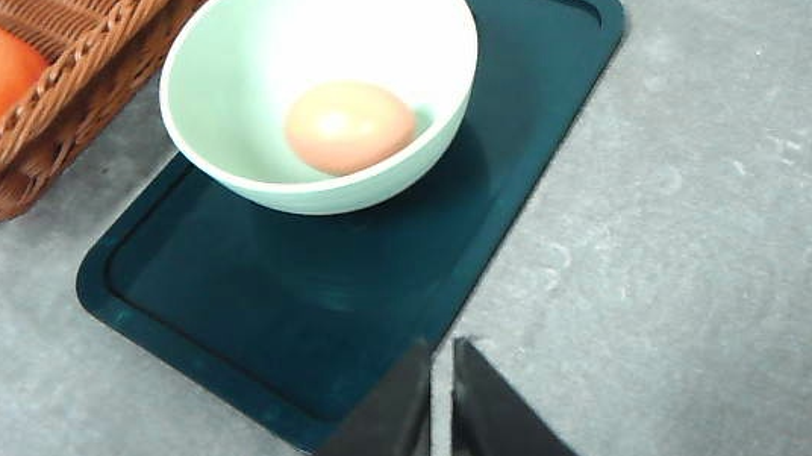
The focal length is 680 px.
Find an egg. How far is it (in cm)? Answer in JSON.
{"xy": [344, 124], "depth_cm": 28.7}
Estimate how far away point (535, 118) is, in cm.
32.9
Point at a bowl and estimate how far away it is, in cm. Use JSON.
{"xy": [358, 14], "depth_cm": 33.3}
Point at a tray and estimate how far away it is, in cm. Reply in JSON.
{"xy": [281, 309], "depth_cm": 29.2}
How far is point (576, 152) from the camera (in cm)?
32.0
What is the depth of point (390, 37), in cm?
33.2
